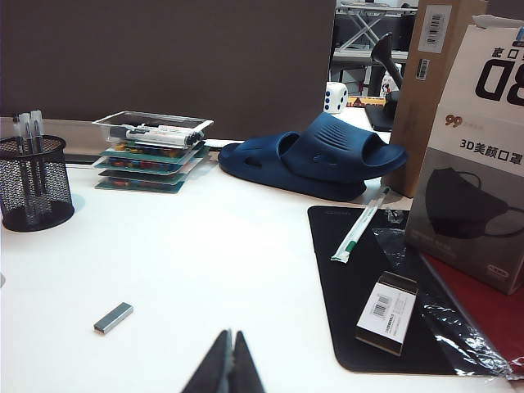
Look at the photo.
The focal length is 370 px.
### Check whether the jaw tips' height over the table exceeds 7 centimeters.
yes

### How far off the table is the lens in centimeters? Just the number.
25.1

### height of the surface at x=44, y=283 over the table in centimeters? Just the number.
0.0

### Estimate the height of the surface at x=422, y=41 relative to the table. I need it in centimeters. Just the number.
22.8

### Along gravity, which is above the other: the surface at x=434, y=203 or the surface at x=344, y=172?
surface at x=434, y=203

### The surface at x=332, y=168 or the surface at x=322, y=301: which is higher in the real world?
surface at x=332, y=168

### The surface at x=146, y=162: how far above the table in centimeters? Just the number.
3.5

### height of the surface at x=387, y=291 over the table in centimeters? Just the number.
1.9

